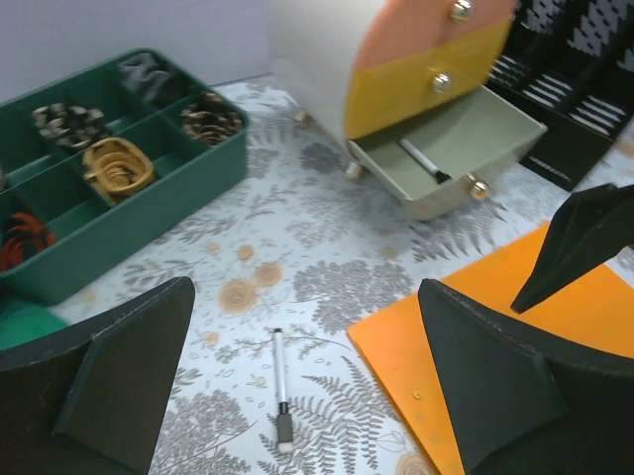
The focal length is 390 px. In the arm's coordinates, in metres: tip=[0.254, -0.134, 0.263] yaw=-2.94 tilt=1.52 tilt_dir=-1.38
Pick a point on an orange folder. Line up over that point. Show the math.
Orange folder: pixel (588, 312)
Spot straight below the gripper: (290, 422)
Offset right in the image ≈ 0.318 m
Offset up in the image ≈ 0.113 m
Image right, in the arm's axes = (cos(yaw), sin(yaw)) = (cos(-2.94), sin(-2.94)) = (-0.980, -0.200)
Image up, in the arm's axes = (-sin(yaw), cos(yaw)) = (0.200, -0.980)
Move = offset right * image right + offset up * image up = 0.318 * (-0.980, -0.200) + 0.113 * (0.200, -0.980) = (-0.289, -0.174) m
Target = tip + move = (0.254, -0.134) + (-0.289, -0.174) = (-0.035, -0.308) m
Distance to move = sqrt((-0.289)^2 + (-0.174)^2) = 0.337 m
Lined up before the move (within 0.02 m)? 0.337 >= 0.02, so no
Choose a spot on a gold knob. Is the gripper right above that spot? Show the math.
Gold knob: pixel (443, 83)
Spot straight below the gripper: (290, 422)
Offset right in the image ≈ 0.150 m
Offset up in the image ≈ 0.307 m
Image right, in the arm's axes = (cos(yaw), sin(yaw)) = (cos(-2.94), sin(-2.94)) = (-0.980, -0.200)
Image up, in the arm's axes = (-sin(yaw), cos(yaw)) = (0.200, -0.980)
Move = offset right * image right + offset up * image up = 0.150 * (-0.980, -0.200) + 0.307 * (0.200, -0.980) = (-0.086, -0.331) m
Target = tip + move = (0.254, -0.134) + (-0.086, -0.331) = (0.168, -0.465) m
Distance to move = sqrt((-0.086)^2 + (-0.331)^2) = 0.342 m
Lined up (within 0.02 m)? 0.342 >= 0.02, so no
